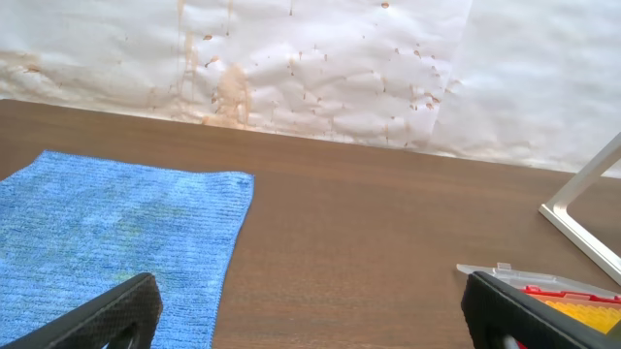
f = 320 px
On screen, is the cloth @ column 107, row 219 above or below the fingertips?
Above
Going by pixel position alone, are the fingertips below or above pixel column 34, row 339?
Above
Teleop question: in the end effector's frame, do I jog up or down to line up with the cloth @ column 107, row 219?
Down
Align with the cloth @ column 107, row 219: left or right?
Left
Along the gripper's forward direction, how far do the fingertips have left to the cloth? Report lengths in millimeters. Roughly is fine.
202 millimeters
